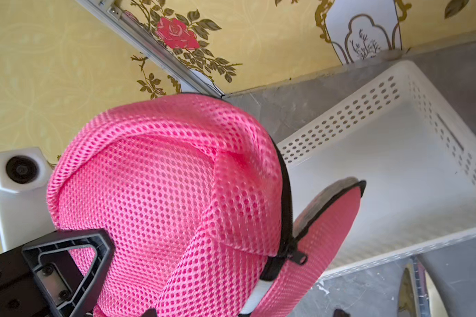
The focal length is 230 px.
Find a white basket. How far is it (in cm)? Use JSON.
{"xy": [394, 138], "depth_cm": 41.3}
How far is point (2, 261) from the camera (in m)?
0.173
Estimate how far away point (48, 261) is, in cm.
17.9
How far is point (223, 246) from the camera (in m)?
0.120
